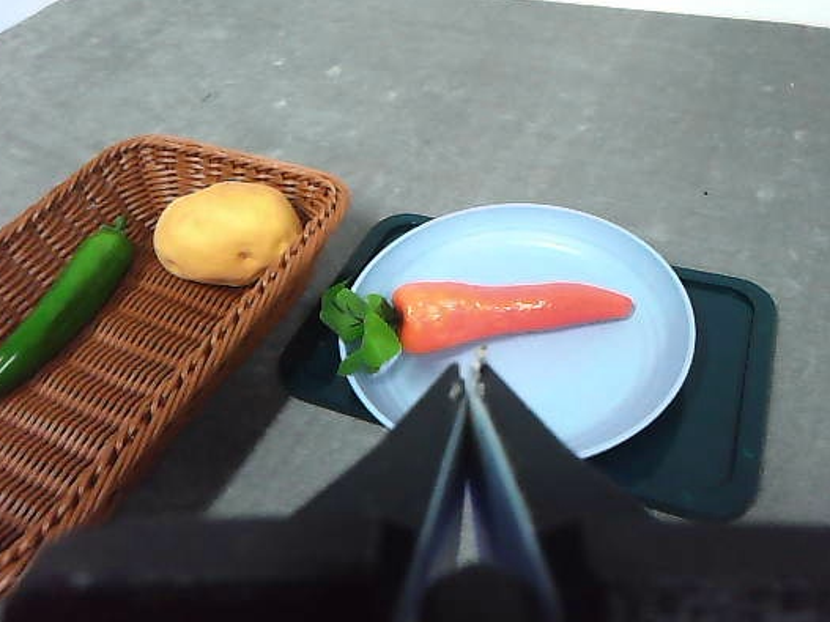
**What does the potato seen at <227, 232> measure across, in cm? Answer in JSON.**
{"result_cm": 8.8}

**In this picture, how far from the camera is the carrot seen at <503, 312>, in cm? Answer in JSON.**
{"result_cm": 39.8}

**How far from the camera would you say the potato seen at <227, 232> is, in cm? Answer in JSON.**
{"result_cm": 41.7}

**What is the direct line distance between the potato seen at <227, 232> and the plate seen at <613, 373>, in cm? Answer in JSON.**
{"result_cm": 23.6}

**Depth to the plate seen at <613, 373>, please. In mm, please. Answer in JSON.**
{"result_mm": 392}

